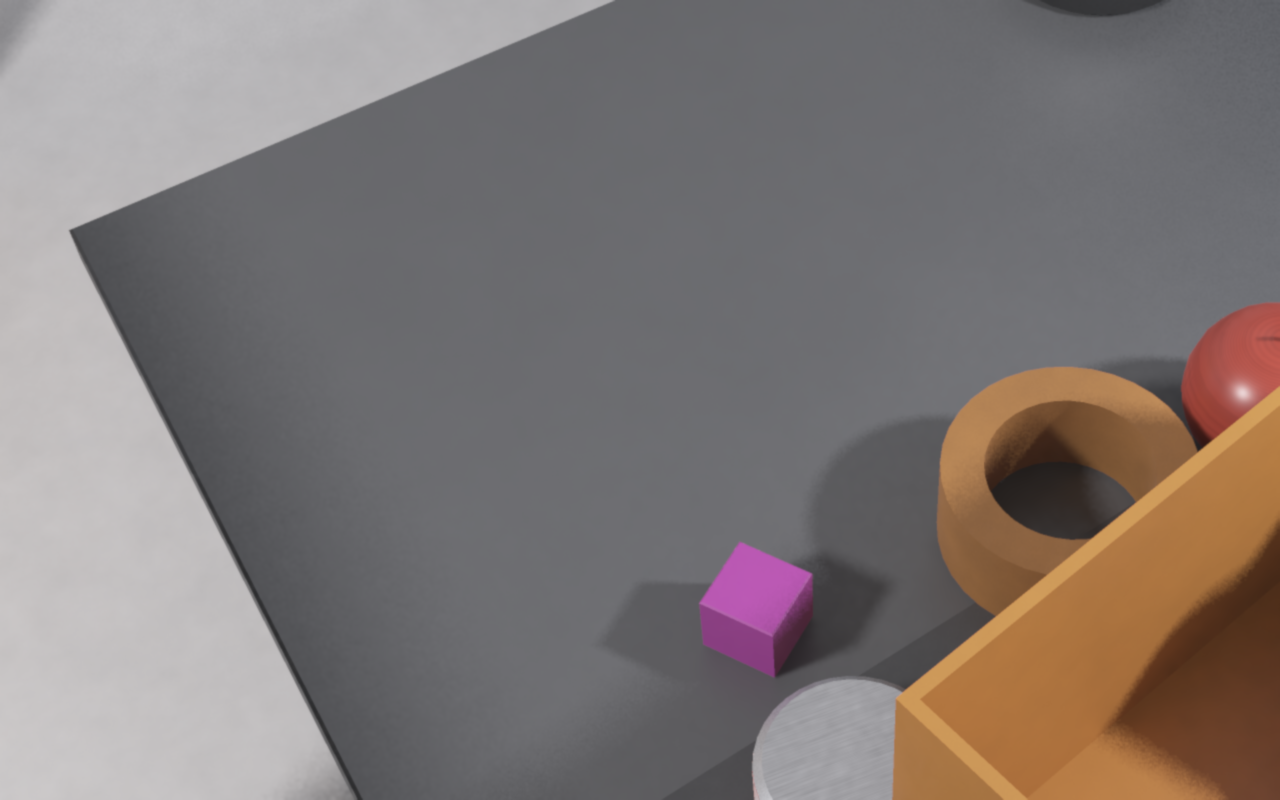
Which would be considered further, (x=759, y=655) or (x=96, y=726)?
(x=96, y=726)

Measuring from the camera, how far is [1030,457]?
105.9 centimetres

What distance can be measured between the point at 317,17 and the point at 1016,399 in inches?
61.82

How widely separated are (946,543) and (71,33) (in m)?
1.695

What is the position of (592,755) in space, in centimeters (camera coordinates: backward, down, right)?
(-99.1, 15.6, -2.1)

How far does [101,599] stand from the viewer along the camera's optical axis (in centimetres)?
201.3

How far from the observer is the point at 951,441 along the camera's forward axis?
3.337 ft

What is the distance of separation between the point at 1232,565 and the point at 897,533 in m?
0.163

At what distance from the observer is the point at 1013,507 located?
1053 millimetres

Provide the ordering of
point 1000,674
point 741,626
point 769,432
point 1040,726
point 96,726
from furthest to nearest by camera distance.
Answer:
point 96,726 > point 769,432 > point 741,626 > point 1040,726 > point 1000,674

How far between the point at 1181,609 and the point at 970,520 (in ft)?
0.331

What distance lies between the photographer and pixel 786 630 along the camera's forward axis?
3.262 feet

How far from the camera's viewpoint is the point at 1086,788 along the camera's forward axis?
0.958 m

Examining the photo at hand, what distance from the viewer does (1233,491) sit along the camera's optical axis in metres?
0.893

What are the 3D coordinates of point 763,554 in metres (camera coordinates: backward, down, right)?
(-1.003, 0.069, 0.055)

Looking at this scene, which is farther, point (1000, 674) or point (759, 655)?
point (759, 655)

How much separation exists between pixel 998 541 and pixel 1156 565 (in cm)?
10.9

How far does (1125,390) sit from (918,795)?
0.268 meters

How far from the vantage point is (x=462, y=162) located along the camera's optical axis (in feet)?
3.977

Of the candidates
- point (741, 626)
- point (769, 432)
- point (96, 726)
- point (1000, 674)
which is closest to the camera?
point (1000, 674)

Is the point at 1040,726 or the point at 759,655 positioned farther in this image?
the point at 759,655

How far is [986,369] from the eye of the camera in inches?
43.40

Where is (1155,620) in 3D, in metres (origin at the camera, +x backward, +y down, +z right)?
(-0.927, 0.091, 0.212)
